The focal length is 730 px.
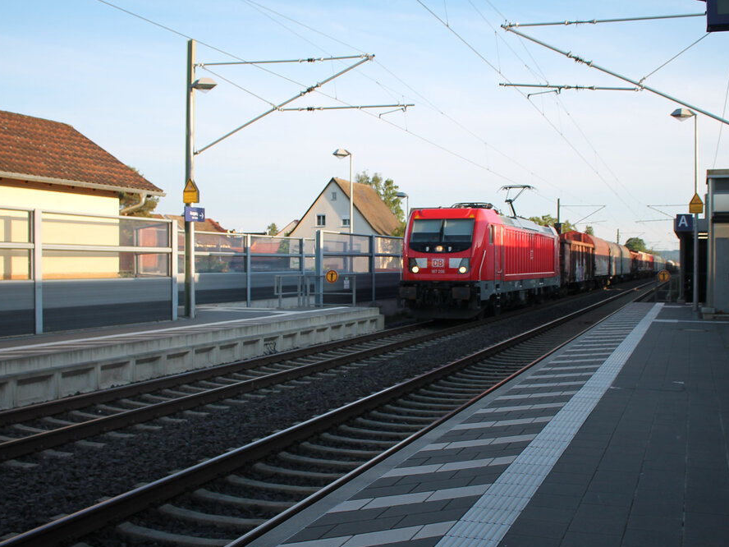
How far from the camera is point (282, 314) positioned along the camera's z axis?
55.8 feet

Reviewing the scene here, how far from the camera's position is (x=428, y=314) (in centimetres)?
1997

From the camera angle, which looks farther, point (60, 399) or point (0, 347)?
point (0, 347)

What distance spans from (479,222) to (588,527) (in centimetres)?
1558

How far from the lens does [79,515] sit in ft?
15.5

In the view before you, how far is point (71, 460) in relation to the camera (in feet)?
21.3

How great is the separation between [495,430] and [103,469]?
11.5 ft

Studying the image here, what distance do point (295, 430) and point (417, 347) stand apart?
7971 millimetres

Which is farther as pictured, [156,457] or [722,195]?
[722,195]

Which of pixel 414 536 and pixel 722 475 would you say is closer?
pixel 414 536

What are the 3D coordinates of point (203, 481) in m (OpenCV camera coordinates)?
(-1.26, 1.63, 5.78)

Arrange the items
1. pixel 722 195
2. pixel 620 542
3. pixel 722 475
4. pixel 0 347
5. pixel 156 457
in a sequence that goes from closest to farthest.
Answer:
pixel 620 542 → pixel 722 475 → pixel 156 457 → pixel 0 347 → pixel 722 195

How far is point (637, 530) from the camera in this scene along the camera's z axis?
418cm

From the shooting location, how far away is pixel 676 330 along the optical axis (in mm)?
16576

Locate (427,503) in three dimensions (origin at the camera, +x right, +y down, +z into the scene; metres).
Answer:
(0.42, 1.53, 4.82)

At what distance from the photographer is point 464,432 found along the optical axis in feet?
22.8

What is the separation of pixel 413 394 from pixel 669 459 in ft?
14.7

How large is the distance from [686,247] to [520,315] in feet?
42.6

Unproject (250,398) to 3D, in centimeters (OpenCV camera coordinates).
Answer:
(-144, 159, 934)

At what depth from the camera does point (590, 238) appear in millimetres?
42824

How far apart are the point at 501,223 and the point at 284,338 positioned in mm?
9080

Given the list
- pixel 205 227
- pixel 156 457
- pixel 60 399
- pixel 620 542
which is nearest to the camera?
pixel 620 542

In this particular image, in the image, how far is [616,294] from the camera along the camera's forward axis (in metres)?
39.0
